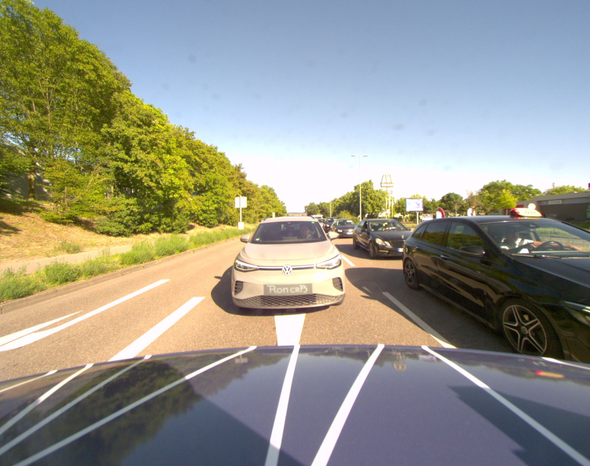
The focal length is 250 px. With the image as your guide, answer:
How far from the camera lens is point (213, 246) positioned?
15.8 meters

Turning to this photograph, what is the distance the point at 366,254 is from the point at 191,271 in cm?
721

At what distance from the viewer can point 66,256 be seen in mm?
10478

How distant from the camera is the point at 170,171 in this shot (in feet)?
54.9

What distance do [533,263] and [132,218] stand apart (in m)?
17.8

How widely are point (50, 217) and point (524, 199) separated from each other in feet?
282

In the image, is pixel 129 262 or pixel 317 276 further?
pixel 129 262

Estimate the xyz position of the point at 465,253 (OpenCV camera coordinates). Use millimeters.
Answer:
(2724, 315, 3954)

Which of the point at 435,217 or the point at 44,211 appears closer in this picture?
the point at 44,211

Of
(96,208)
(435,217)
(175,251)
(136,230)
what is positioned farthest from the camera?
(435,217)

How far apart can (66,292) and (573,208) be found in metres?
57.3

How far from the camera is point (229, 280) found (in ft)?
13.1

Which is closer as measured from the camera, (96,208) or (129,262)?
(129,262)

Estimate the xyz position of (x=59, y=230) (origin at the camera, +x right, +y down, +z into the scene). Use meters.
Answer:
(-11.95, -0.15, 12.71)

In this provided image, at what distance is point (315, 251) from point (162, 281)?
5.22 metres

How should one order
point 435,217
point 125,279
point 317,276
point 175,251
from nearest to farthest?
1. point 317,276
2. point 125,279
3. point 175,251
4. point 435,217

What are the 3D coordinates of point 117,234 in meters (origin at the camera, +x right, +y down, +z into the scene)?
(-11.02, 0.05, 15.54)

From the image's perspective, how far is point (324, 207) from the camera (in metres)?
70.0

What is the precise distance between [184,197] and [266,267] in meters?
19.0

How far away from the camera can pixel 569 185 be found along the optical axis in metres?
65.9

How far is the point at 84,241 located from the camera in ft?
42.1

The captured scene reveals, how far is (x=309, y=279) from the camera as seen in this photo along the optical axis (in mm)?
3637

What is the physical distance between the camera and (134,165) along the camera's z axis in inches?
578
